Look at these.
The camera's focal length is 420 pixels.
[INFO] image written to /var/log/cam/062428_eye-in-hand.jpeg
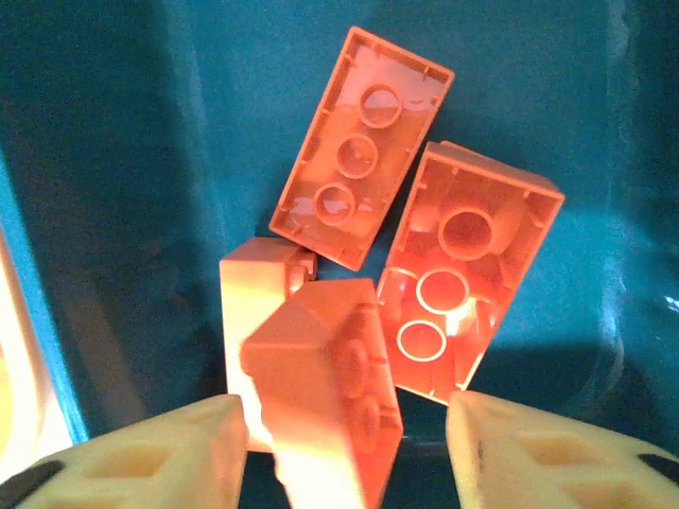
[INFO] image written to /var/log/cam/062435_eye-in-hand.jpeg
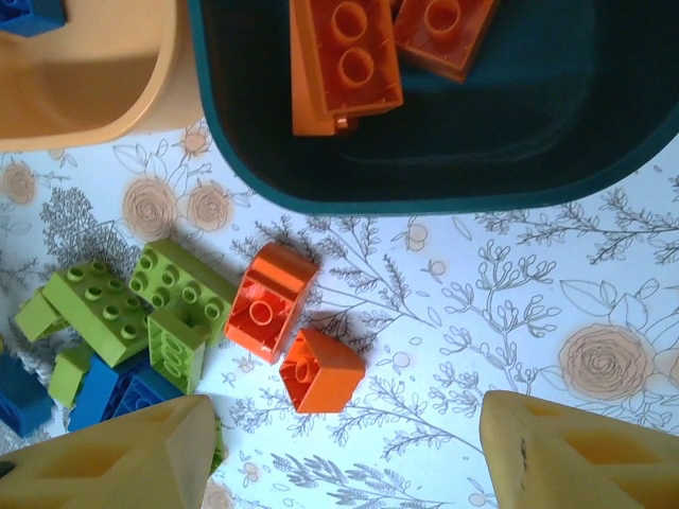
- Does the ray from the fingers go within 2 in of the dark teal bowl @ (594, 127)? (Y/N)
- N
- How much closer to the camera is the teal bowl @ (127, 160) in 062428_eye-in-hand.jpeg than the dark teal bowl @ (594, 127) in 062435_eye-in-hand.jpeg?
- 1.8 in
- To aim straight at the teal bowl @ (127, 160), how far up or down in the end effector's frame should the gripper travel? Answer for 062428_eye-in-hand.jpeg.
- Up by 1.8 in
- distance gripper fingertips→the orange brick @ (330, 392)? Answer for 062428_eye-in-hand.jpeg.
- Approx. 0.9 in
